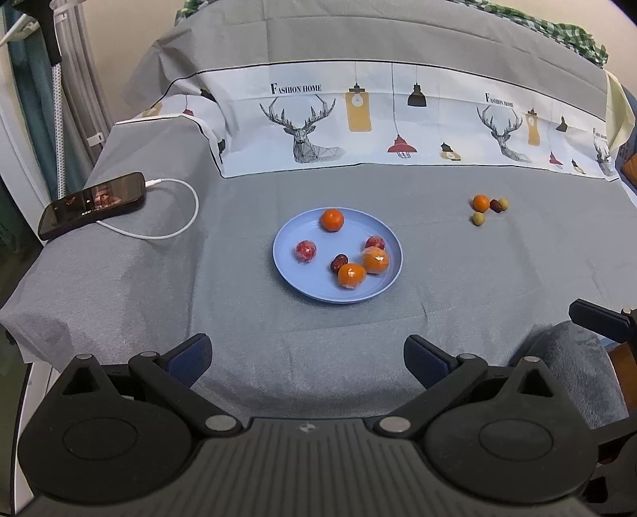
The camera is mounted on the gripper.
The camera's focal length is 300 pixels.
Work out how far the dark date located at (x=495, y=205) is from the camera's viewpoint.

Looks like 21.1 in.

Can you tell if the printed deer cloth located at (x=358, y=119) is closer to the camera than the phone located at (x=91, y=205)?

no

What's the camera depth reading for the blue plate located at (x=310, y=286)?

About 16.5 in from the camera.

